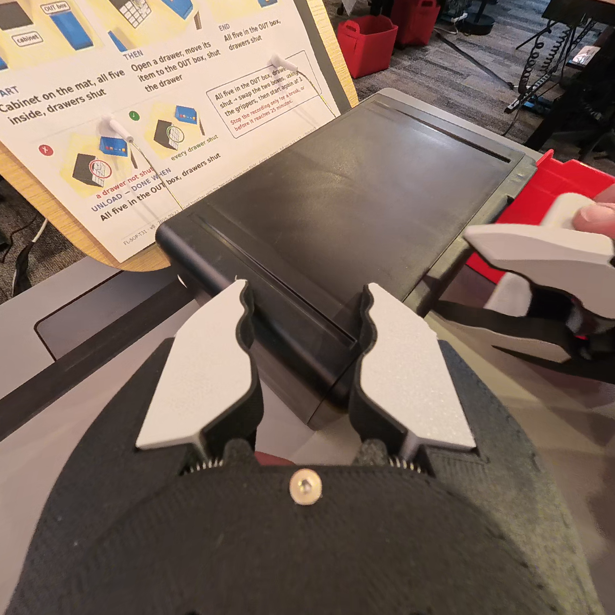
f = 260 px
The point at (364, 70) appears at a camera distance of 2195 mm.
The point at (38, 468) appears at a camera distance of 278 mm.
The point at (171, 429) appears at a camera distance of 63 mm.
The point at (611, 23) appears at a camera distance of 1029 mm.
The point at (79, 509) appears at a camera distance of 49 mm.
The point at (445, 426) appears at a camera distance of 63 mm.
